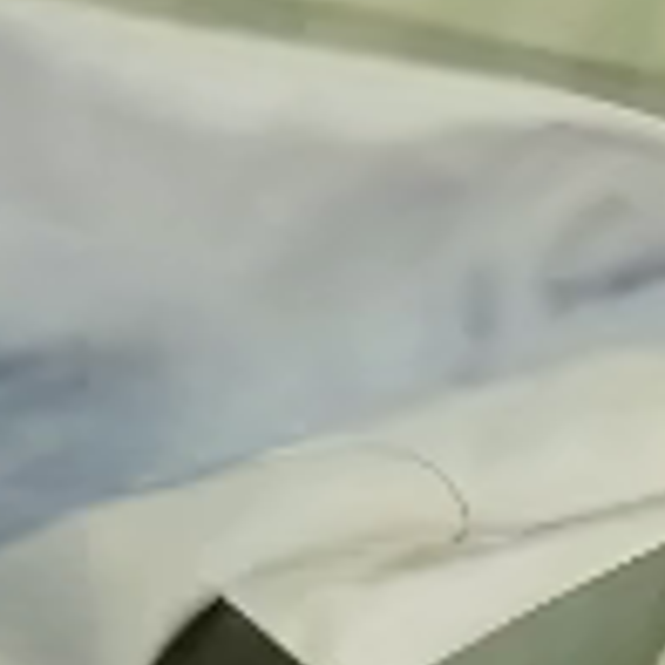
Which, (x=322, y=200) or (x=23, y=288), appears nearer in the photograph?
(x=23, y=288)

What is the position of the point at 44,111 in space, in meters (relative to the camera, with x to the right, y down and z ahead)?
(-0.047, -0.036, 0.261)

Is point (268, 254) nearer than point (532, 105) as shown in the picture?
Yes

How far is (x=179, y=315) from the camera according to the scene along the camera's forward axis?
0.310 m

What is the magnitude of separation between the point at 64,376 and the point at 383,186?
0.095m

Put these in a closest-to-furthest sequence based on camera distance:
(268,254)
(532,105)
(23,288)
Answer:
(23,288) → (268,254) → (532,105)

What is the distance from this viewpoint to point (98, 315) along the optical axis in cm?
29.0

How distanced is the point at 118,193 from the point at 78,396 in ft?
0.126

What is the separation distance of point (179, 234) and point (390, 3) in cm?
7.3

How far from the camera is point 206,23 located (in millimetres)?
293

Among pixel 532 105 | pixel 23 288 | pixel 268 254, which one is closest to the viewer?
pixel 23 288

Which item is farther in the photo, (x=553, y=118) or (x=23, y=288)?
(x=553, y=118)

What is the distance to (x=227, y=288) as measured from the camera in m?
0.320

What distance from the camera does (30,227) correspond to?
0.879 ft

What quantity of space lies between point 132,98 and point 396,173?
9.0cm

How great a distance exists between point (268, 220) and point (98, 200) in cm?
5.1

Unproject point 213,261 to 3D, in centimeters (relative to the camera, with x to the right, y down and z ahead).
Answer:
(-2.3, -1.4, 31.3)

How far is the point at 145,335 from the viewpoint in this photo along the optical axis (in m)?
0.304

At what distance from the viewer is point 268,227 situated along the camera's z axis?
12.73 inches

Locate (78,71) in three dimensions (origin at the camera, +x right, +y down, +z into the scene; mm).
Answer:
(-41, -43, 264)

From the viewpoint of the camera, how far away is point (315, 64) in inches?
12.56

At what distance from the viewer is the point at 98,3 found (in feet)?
0.883

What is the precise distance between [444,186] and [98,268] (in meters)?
0.112
